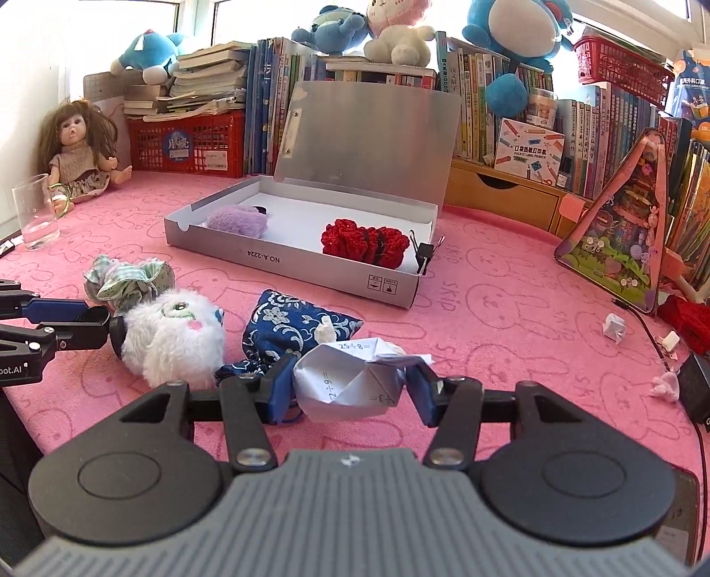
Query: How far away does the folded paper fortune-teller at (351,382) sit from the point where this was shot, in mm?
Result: about 122 mm
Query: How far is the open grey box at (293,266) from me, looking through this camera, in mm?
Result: about 314 mm
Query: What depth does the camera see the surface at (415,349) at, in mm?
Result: about 255 mm
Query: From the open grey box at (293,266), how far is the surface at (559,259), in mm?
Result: about 384 mm
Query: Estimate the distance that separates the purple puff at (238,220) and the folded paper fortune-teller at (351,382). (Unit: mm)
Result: about 286 mm
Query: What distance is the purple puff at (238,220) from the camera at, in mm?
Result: about 354 mm
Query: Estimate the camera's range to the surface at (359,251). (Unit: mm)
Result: about 318 mm
